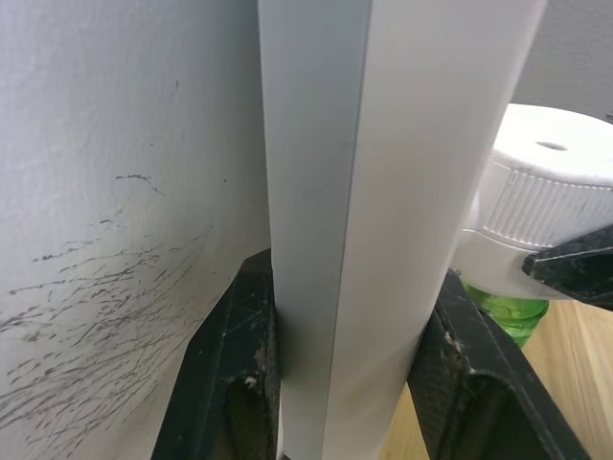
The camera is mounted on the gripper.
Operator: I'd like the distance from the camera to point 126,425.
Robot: About 9.1 cm
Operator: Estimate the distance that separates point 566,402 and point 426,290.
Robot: About 36.2 cm
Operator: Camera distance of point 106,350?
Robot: About 7.9 cm
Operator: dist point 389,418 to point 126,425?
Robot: About 6.4 cm
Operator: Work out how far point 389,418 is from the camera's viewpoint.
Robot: About 8.9 cm
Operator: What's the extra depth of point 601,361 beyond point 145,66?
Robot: About 29.9 cm
